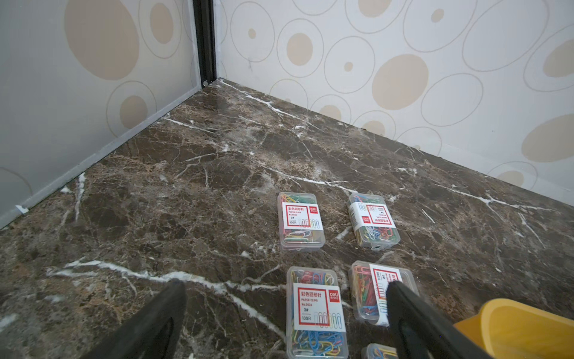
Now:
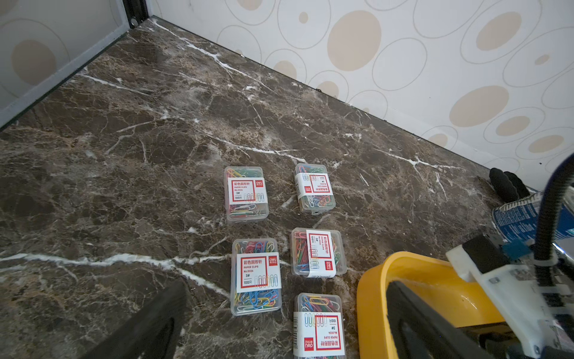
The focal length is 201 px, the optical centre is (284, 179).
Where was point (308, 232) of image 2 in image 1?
[373, 268]
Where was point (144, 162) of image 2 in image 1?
[205, 187]
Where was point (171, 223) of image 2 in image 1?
[225, 244]
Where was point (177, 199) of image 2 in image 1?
[232, 222]
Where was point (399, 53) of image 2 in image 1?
[450, 89]
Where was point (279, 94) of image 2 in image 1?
[326, 132]
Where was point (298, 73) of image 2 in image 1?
[343, 115]
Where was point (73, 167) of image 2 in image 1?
[148, 188]
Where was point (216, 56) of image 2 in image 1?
[269, 103]
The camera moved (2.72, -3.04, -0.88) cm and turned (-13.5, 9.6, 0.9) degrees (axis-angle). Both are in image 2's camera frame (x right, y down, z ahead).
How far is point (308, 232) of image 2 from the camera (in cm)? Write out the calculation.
Match in image 1: (373, 268)
Lens distortion: small
With the camera's turn undone = (373, 268) rotated by (13.5, -9.6, -0.9) degrees = (331, 212)
Shift in x = 331 - 308 = 23 px
Pixels from centre = 331 - 284 = 47 px
Depth = (focal length * move right - pixels from centre * move ahead) / shift = (201 * 2.72 - 47 * (-0.88)) / 23 = (546.72 - (-41.36)) / 23 = 588.08 / 23 = 25.6 cm
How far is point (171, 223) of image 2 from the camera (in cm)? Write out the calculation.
Match in image 1: (225, 244)
Lens distortion: small
With the camera's turn undone = (225, 244) rotated by (13.5, -9.6, -0.9) degrees = (191, 198)
Shift in y = 198 - 223 = -25 px
Pixels from centre = 198 - 179 = 19 px
Depth = (focal length * move down - pixels from centre * move ahead) / shift = (201 * (-3.04) - 19 * (-0.88)) / (-25) = (-611.04 - (-16.72)) / (-25) = -594.32 / (-25) = 23.8 cm
